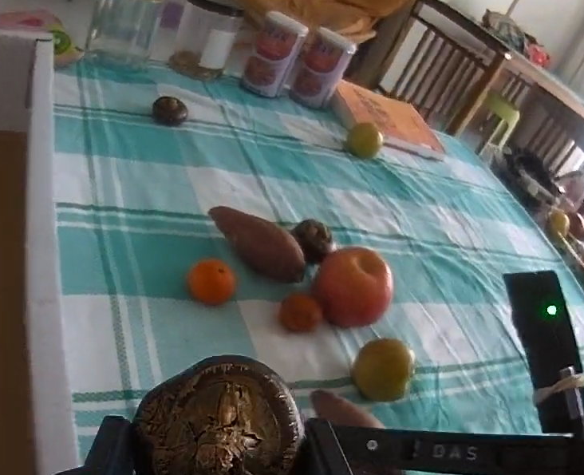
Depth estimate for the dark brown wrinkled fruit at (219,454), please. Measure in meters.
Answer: 0.093 m.
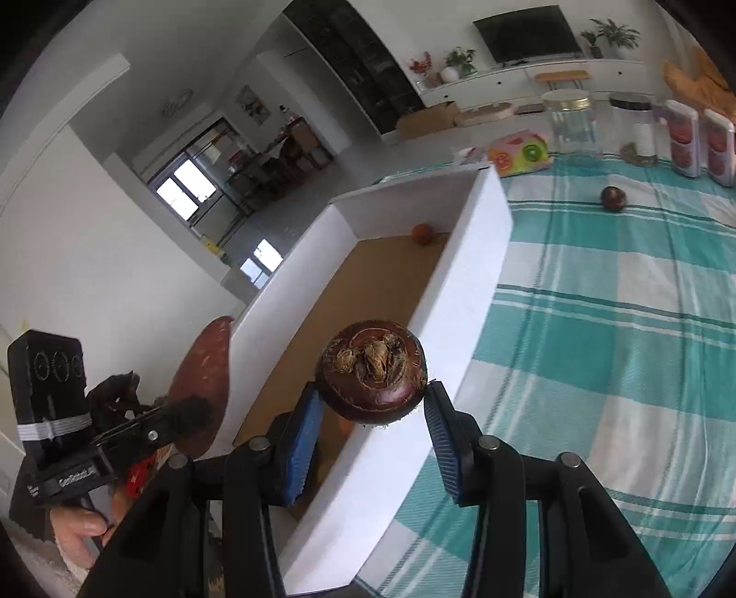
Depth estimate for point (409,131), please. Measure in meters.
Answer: 2.432 m.
